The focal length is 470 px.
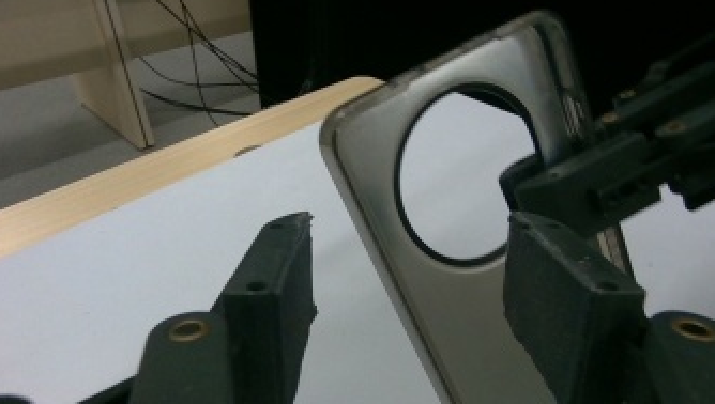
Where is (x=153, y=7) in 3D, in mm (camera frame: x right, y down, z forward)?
(-651, -622, 1514)

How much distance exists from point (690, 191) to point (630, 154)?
20 millimetres

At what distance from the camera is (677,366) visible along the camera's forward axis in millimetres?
57

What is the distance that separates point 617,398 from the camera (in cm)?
7.0

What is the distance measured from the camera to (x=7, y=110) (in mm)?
1974

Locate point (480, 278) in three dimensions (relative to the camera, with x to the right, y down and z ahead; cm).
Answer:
(3.7, 2.3, 13.8)

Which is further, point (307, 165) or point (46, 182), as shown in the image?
point (46, 182)

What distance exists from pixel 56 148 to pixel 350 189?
6.459 feet

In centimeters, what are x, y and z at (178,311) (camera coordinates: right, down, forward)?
(-11.7, 7.2, 30.6)

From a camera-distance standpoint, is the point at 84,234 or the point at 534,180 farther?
the point at 84,234

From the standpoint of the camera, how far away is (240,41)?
1998 millimetres

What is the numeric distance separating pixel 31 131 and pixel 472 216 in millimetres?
2002

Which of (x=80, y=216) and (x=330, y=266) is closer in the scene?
(x=330, y=266)

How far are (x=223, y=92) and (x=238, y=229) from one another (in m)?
1.86

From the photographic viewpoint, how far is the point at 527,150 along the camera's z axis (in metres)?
0.47

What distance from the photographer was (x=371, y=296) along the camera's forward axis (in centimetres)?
31.7

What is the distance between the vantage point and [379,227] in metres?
0.12

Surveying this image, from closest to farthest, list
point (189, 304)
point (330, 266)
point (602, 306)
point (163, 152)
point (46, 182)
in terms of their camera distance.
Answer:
point (602, 306) → point (189, 304) → point (330, 266) → point (163, 152) → point (46, 182)

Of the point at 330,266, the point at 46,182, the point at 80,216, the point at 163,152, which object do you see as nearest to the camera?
the point at 330,266

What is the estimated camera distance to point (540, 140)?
145 mm

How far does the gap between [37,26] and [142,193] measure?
4.137 feet

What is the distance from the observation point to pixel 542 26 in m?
0.13

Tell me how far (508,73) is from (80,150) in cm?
191.5
